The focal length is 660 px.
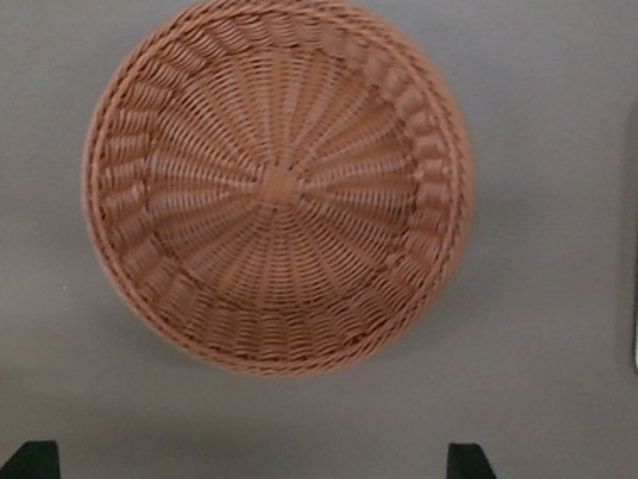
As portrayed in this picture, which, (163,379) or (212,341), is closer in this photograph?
(212,341)

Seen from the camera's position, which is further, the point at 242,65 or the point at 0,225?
the point at 0,225

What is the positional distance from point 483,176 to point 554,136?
64 millimetres

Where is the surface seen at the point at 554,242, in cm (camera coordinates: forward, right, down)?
(55.1, 19.6, 0.3)

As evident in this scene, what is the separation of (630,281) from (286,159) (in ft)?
1.009

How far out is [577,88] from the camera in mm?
521

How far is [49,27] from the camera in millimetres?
515

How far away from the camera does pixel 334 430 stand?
0.595 m

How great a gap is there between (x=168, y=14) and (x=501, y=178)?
0.297m

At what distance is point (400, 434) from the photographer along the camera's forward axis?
59.5 cm

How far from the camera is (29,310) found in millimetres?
572

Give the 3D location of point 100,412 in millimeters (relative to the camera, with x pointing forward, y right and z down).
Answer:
(595, -200, 158)

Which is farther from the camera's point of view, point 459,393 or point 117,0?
point 459,393

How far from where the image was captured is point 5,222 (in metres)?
0.554

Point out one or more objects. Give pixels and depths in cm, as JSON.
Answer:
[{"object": "basket", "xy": [275, 181], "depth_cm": 53.1}]

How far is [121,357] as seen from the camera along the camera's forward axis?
1.909ft

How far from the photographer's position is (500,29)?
0.511 m

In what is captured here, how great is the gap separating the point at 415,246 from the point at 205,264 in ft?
0.569
